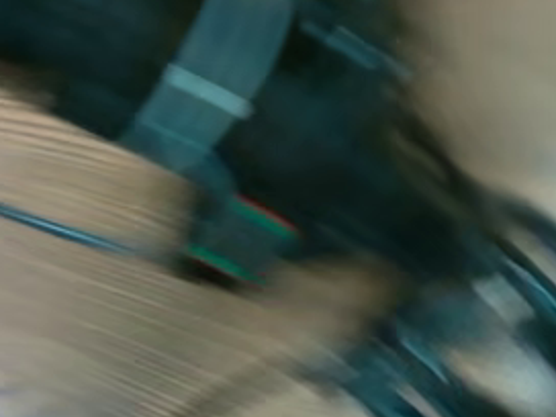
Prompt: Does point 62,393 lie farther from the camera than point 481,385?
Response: Yes.

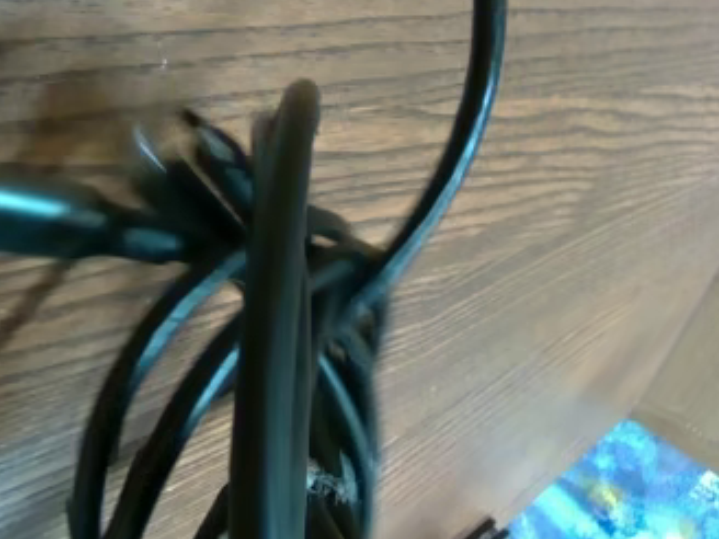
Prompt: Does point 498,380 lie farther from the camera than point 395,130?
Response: Yes.

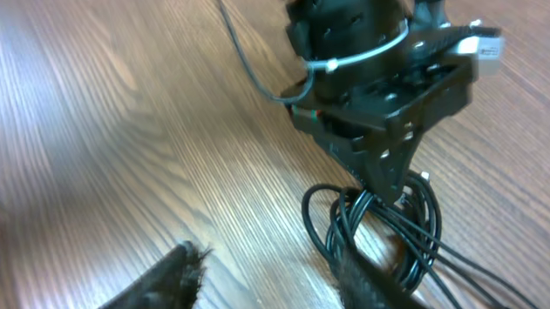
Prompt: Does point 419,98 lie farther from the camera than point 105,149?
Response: No.

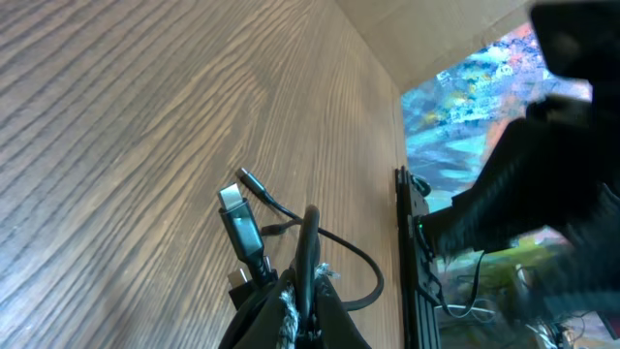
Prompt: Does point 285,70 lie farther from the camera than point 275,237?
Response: Yes.

